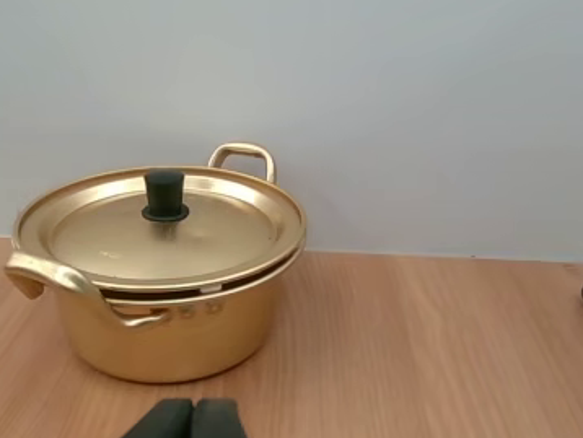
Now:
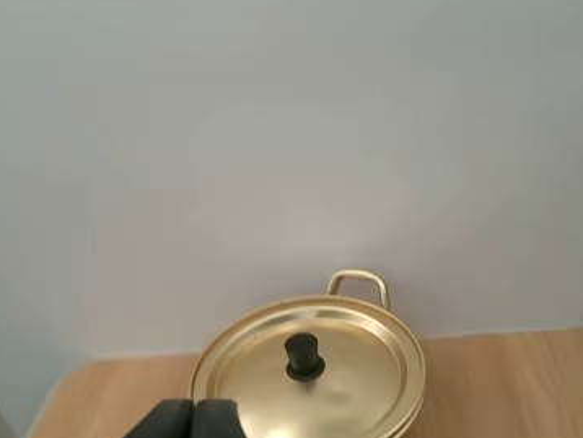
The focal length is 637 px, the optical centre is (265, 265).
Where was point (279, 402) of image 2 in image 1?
[127, 238]
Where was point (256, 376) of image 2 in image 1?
[104, 218]
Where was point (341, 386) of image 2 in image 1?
[204, 232]
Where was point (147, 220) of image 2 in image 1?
[11, 50]
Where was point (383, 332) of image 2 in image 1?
[262, 202]
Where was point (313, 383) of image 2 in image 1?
[172, 226]
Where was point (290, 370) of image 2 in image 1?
[147, 211]
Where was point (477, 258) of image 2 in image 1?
[377, 155]
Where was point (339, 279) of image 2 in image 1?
[224, 152]
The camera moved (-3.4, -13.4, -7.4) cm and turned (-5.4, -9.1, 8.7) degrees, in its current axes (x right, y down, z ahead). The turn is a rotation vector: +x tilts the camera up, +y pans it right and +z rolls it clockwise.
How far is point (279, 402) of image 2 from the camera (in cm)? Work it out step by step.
Match in image 1: (127, 238)
Lens distortion: small
With the camera's turn undone = (127, 238) rotated by (5.4, 9.1, -8.7) degrees = (222, 192)
Disparity in y = 192 − 402 = -210 px
Pixels from centre = 192 − 265 = -73 px
Depth = (focal length × move down − pixels from centre × move ahead) / disparity = (637 × (-13.4) − (-73) × (-7.4)) / (-210) = (-8535.8 − 540.2) / (-210) = -9076 / (-210) = 43.2 cm
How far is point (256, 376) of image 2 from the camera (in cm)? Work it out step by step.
Match in image 1: (104, 218)
Lens distortion: small
With the camera's turn undone = (104, 218) rotated by (5.4, 9.1, -8.7) degrees = (197, 176)
Disparity in y = 176 − 376 = -200 px
Pixels from centre = 176 − 265 = -89 px
Depth = (focal length × move down − pixels from centre × move ahead) / disparity = (637 × (-13.4) − (-89) × (-7.4)) / (-200) = (-8535.8 − 658.6) / (-200) = -9194.4 / (-200) = 46.0 cm
